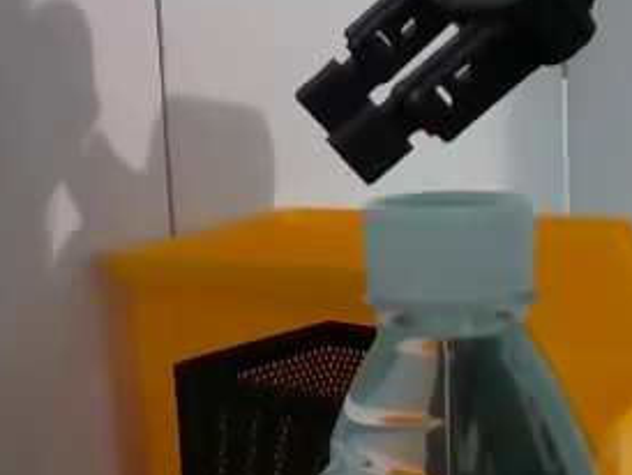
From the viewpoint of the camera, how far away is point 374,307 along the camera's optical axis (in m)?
0.27

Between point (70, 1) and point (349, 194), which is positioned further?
point (349, 194)

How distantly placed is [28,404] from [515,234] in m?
0.35

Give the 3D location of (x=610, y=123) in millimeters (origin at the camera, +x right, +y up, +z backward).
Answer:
(203, 79, -966)

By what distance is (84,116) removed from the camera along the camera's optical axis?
1.937ft

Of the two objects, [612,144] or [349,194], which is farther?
[612,144]

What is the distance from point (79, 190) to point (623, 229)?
0.23 m

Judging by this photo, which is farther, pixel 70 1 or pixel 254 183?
pixel 254 183

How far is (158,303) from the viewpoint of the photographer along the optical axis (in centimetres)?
58.4

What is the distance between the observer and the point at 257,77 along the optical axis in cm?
68.8

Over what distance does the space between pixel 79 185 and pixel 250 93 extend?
0.410 feet

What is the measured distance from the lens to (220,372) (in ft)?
1.39

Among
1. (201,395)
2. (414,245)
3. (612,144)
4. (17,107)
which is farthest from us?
(612,144)

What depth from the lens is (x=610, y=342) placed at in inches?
24.13

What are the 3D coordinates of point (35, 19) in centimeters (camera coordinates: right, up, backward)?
(-11.3, 8.8, -56.6)

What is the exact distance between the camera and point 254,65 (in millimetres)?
686

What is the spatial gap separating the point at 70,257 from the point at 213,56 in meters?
0.13

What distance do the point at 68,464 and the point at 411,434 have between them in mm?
365

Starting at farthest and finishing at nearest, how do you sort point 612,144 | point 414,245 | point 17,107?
point 612,144
point 17,107
point 414,245

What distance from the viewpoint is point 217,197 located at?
66.6 cm

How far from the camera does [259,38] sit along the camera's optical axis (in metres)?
0.69

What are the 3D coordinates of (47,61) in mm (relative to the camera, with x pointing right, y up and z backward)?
(-109, 72, -571)
